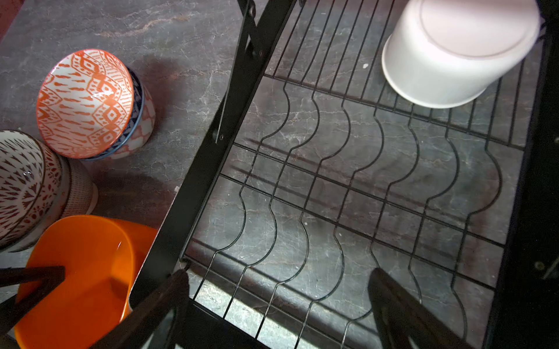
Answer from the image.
Please report the up or down distance, in the wrist camera image, between the gripper's pointing line and the red-orange patterned bowl located at x=84, y=102. I need it in mm. Return JSON. Positive means down.
Answer: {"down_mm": -46}
how far ahead of the gripper tips is the striped bowl located at x=80, y=193 along its axis
I need it in mm. Return JSON.
Answer: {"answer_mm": 126}
How far would my fingertips travel in a straight line to get to the blue-edged bowl located at x=146, y=121 in mm? Return JSON.
Answer: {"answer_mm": 227}
